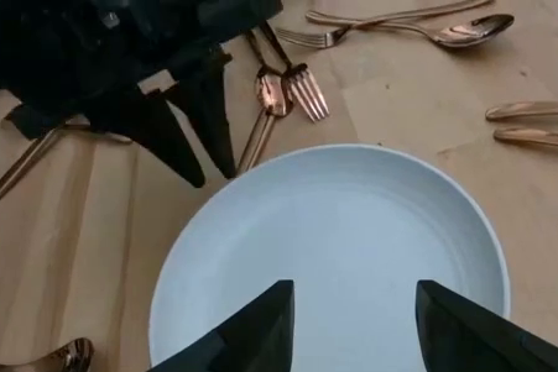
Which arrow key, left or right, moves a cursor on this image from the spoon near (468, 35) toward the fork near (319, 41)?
left

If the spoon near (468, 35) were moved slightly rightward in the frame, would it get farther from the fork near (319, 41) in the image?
yes

